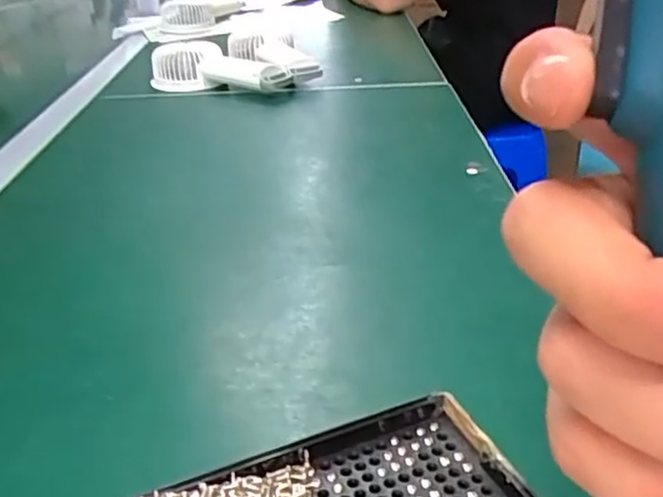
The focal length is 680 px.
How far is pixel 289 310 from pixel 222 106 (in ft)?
1.266

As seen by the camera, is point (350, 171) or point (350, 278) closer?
point (350, 278)

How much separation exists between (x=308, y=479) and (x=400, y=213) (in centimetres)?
26.3

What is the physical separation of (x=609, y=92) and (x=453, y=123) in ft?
1.824

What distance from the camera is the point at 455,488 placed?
249mm

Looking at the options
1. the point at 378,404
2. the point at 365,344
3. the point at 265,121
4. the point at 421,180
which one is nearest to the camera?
the point at 378,404

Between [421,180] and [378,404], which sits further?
[421,180]

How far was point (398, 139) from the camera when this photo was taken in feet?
2.049

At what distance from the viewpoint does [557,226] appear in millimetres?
128

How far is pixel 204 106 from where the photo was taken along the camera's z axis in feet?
2.334

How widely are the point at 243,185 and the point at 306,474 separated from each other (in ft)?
1.002

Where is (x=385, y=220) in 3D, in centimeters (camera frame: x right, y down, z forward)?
(3.8, -2.0, 47.6)

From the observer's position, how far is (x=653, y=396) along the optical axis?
0.398 feet

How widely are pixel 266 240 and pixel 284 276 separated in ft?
0.162

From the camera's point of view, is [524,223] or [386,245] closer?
[524,223]

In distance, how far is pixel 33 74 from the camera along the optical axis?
1.794 meters

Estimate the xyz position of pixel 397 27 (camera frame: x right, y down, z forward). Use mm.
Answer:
(102, -346, 1062)

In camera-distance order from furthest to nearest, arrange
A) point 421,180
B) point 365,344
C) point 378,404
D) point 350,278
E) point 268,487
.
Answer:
point 421,180 → point 350,278 → point 365,344 → point 378,404 → point 268,487

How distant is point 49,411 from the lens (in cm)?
31.5

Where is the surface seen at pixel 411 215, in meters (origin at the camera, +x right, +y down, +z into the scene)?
(0.057, -0.023, 0.483)

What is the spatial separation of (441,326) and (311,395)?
0.273 ft

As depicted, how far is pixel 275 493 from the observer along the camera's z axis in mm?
246

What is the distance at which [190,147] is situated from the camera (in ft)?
1.956
